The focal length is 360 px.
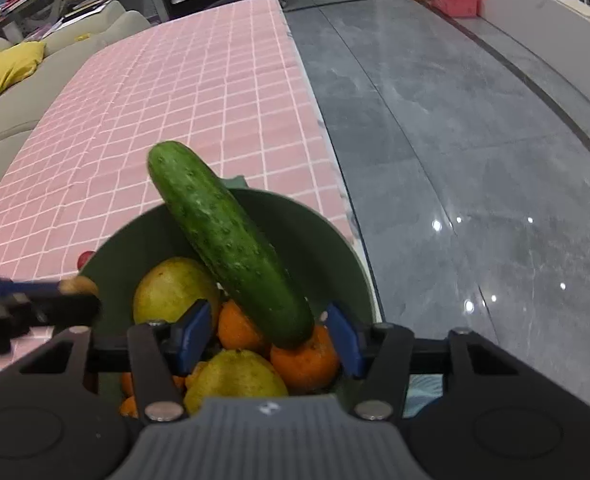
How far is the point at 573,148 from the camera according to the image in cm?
83.4

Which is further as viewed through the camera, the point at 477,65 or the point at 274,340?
the point at 477,65

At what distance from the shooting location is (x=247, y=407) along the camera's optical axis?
0.181ft

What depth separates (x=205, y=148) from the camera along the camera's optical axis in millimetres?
410

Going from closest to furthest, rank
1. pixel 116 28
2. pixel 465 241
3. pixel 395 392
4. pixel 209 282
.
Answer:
pixel 395 392 → pixel 209 282 → pixel 465 241 → pixel 116 28

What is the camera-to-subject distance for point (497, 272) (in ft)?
2.26

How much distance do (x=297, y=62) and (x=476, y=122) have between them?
0.74 metres

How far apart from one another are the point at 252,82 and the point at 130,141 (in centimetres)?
20.2

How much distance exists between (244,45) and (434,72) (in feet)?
2.96

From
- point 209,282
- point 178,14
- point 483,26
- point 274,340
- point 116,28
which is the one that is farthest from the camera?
point 178,14

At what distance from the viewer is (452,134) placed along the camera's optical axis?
965 millimetres

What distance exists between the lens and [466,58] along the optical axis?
1.22 m

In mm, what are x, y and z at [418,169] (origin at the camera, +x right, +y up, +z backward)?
(334, 185, -907)

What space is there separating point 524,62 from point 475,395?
1.65 m

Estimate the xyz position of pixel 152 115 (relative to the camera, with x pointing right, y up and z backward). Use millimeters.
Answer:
(-220, 191, -497)

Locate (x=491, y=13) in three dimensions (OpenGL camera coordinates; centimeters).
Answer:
(106.8, 116.3, -138.5)

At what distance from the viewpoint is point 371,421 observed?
0.178 feet

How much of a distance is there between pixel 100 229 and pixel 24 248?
0.14 meters

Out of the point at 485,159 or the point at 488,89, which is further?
the point at 488,89

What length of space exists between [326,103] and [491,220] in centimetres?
69.2

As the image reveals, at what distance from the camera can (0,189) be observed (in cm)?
49.2

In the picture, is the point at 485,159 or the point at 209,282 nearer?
the point at 209,282

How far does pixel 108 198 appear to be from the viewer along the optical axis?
1.281 feet
